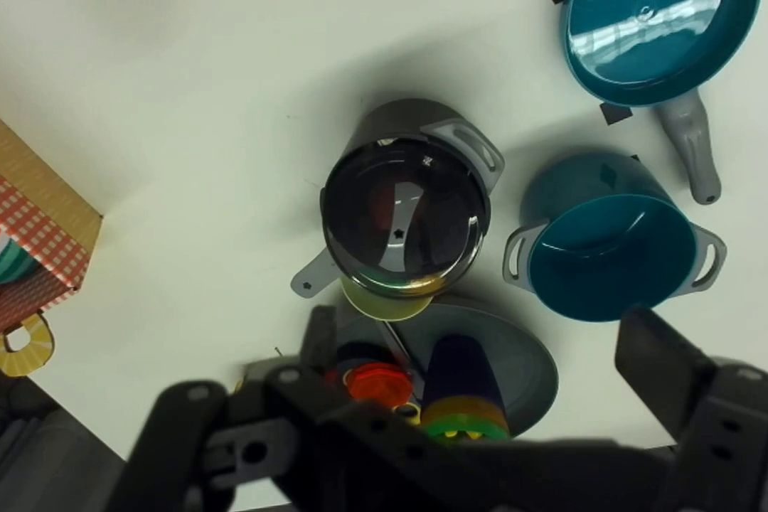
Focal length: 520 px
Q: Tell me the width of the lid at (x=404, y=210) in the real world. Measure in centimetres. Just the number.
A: 11
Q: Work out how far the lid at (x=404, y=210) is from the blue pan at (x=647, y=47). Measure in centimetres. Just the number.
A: 20
